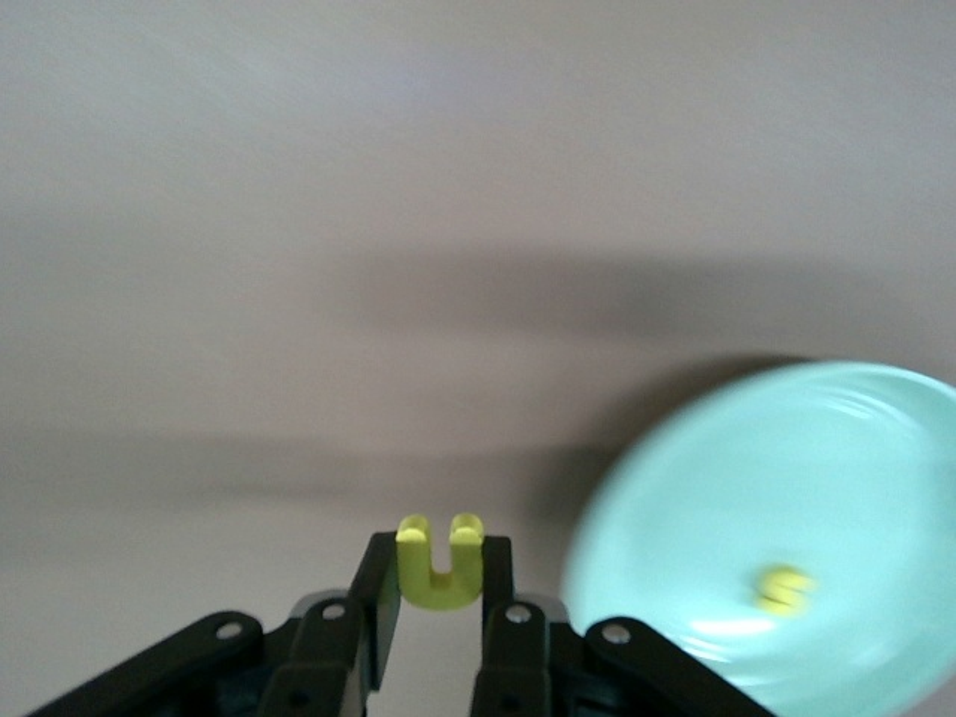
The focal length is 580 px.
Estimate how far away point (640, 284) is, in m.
0.226
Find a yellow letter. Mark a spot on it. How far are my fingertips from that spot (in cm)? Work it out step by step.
Where the fingertips would meet: pixel (443, 571), depth ≈ 16.4 cm
Yellow letter: pixel (781, 589), depth ≈ 26.6 cm
Ahead = object depth - fingertip depth = 26.6 - 16.4 = 10.2 cm
Right of the fingertips ≈ 15.0 cm
Down from the fingertips ≈ 4.6 cm
Total distance = √(ahead² + right² + down²) = √(10.2² + 15.0² + 4.6²) = 18.7 cm
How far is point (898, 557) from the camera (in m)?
0.269
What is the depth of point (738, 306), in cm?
23.2
